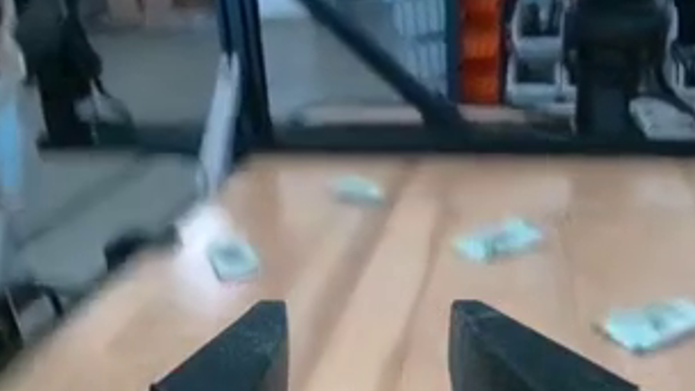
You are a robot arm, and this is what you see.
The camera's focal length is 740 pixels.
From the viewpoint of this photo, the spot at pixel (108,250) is 585 millimeters away.
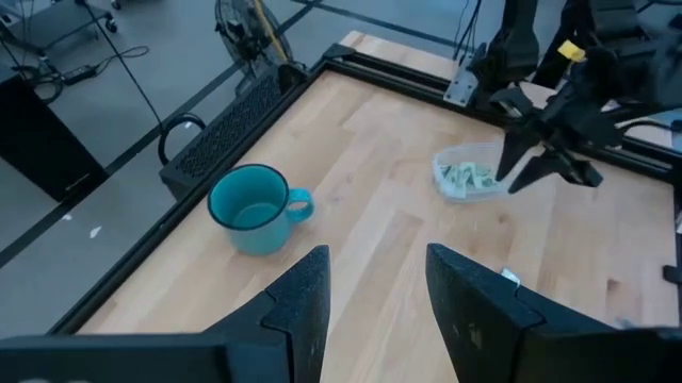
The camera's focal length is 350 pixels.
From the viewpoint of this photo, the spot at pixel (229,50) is 1805 millimeters away.
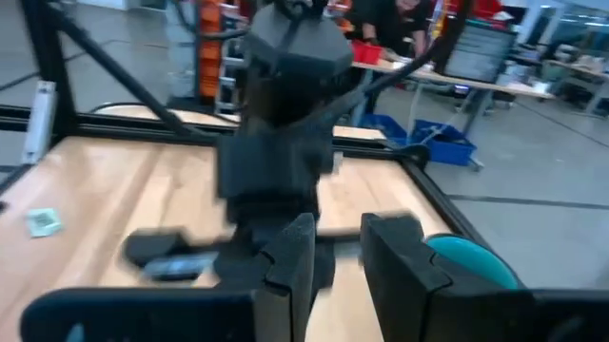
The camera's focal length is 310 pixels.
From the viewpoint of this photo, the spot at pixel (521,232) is 2078 millimeters away.
